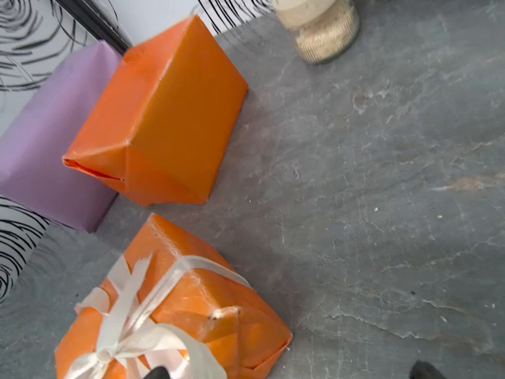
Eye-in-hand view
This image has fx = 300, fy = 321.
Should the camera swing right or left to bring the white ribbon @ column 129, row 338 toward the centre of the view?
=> Left.
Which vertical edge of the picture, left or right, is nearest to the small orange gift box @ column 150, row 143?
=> Left.
